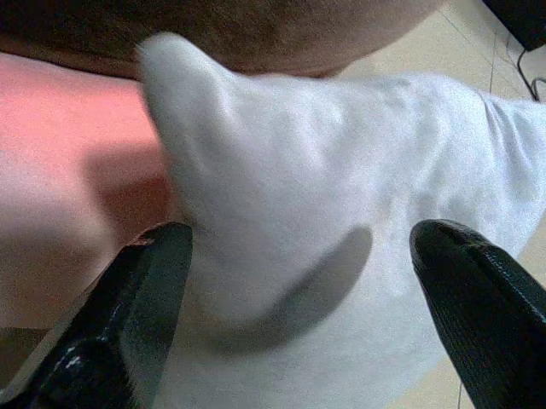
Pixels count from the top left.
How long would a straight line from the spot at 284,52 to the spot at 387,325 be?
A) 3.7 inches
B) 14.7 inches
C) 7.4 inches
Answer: C
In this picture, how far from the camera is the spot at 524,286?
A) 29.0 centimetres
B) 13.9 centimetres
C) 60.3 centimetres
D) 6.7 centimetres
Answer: D
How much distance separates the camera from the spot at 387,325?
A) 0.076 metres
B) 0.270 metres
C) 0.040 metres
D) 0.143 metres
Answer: D
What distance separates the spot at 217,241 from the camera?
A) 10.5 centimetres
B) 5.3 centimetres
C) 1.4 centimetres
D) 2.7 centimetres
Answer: A
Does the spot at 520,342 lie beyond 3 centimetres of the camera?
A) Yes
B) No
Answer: A
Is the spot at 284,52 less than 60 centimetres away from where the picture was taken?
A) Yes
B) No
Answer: A
